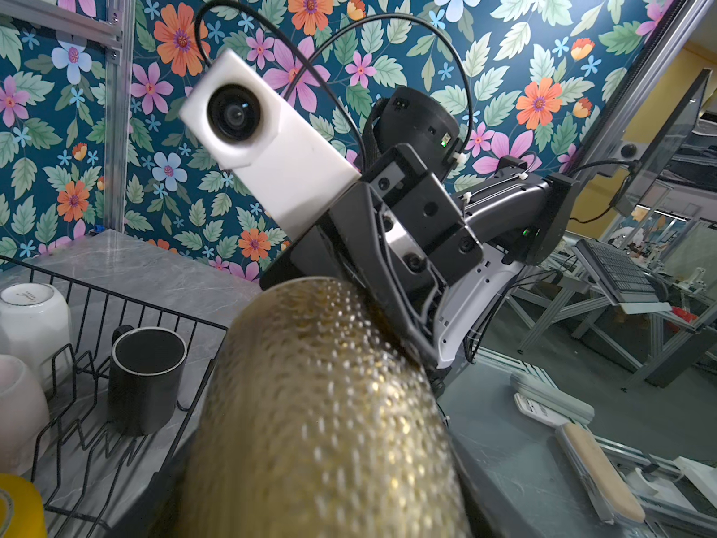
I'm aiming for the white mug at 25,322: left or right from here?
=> left
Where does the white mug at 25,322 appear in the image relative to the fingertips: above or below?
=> above
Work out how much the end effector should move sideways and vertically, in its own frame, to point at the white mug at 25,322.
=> left 0.327 m; down 0.107 m
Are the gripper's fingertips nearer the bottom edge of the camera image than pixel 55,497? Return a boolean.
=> false
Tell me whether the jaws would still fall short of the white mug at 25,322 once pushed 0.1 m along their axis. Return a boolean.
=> true
